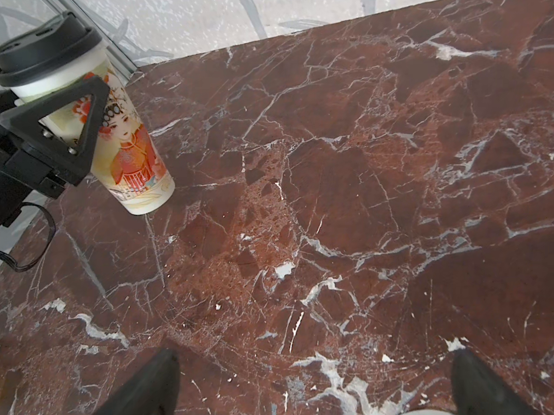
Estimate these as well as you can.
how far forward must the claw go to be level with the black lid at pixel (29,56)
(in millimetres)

204 mm.

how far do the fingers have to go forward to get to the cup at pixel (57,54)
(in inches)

8.4 in.

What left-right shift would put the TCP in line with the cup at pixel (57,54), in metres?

Left 0.212 m.

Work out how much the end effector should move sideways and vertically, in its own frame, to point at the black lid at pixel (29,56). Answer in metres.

Left 0.228 m / up 0.060 m.

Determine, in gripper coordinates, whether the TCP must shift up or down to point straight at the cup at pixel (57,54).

Up.

